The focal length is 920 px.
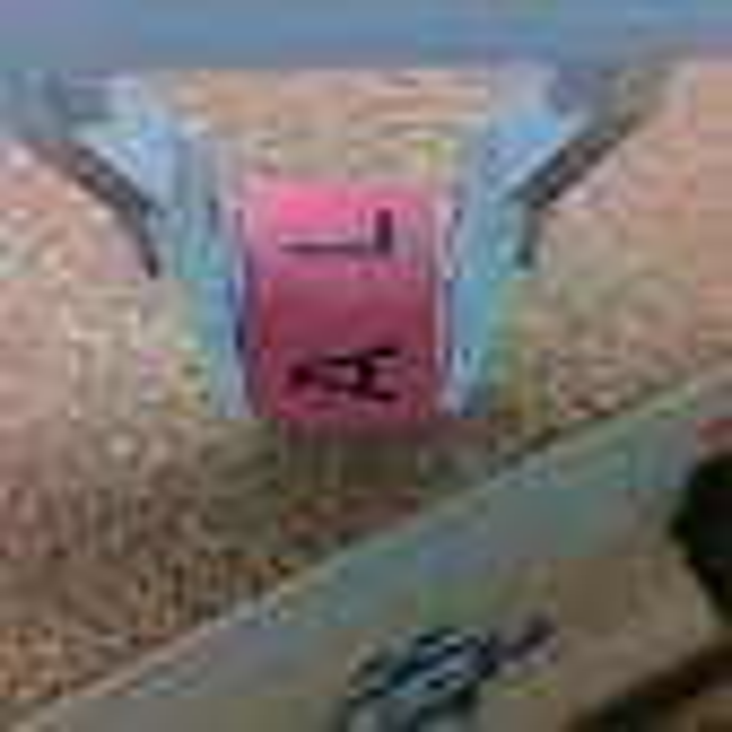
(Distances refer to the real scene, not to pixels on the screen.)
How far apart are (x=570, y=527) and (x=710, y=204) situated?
3.44 inches

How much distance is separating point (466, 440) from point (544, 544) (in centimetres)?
5.2

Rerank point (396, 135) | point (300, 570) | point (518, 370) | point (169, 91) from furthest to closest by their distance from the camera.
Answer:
point (169, 91)
point (396, 135)
point (518, 370)
point (300, 570)

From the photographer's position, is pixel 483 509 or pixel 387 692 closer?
pixel 483 509

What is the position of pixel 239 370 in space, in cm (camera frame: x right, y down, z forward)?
(-2.6, 0.1, 17.6)

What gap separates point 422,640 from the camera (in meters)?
0.238

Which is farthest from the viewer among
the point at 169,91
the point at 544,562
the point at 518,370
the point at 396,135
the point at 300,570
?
the point at 169,91

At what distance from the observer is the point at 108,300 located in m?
0.229

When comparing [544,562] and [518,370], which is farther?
[544,562]

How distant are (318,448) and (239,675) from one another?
5.2 cm

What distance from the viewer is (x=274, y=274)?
17.3cm

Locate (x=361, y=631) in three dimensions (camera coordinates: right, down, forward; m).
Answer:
(-0.003, 0.062, 0.214)

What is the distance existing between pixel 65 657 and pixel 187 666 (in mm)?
24

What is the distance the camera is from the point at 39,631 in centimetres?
17.6

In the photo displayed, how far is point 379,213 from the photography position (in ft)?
0.578

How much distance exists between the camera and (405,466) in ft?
0.626

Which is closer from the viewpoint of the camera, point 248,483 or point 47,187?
point 248,483

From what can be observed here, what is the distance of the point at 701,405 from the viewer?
209 millimetres

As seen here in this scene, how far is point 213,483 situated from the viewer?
19.3 cm

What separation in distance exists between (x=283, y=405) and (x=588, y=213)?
97 millimetres

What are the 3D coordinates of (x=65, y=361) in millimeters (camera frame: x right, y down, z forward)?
(-73, -1, 218)

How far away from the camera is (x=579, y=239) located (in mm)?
226

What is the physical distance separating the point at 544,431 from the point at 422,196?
0.056 metres
